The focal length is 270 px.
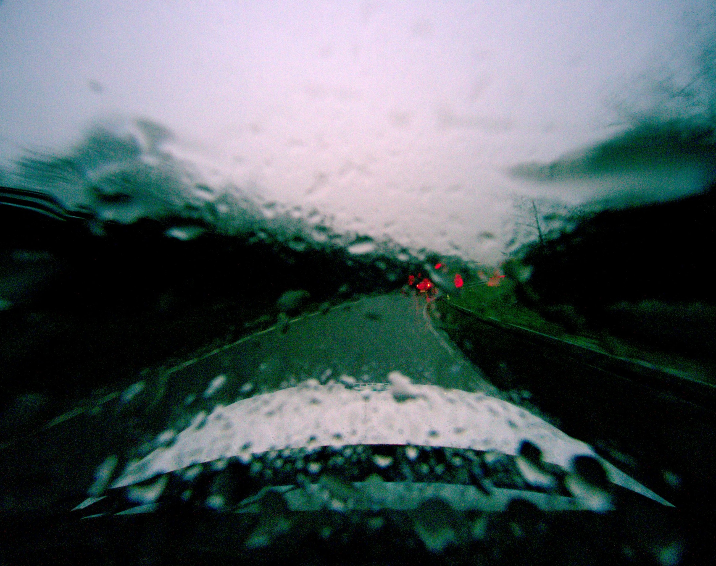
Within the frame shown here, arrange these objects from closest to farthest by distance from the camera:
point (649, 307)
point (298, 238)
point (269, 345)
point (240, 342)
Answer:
1. point (269, 345)
2. point (240, 342)
3. point (649, 307)
4. point (298, 238)

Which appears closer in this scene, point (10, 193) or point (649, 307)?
point (649, 307)

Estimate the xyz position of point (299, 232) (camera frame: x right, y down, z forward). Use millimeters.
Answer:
(-6039, -4569, 25513)

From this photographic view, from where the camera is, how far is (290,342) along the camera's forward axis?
639 cm

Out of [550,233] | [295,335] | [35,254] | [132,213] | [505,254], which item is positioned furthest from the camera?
[505,254]

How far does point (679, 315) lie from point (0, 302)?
76.0ft

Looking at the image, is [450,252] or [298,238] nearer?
[450,252]

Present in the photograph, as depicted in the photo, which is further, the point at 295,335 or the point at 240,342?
the point at 295,335

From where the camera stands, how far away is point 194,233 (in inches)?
737

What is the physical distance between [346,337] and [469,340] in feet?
10.2

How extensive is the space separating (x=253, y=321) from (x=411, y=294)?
2097cm

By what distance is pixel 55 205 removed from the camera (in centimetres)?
1265

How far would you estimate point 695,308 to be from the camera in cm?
847

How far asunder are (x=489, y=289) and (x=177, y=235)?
129ft

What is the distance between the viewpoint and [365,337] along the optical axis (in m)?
7.36

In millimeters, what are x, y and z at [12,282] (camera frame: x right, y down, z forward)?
(-13740, 40, 10488)

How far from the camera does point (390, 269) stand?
50.6 metres

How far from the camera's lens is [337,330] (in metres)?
8.19

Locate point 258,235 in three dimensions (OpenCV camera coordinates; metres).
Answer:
(-8.07, -3.48, 20.66)

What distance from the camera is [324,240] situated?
30607 mm

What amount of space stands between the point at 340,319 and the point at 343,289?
901 inches

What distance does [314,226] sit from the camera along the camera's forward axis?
2969cm

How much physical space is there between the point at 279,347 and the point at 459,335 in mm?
4631
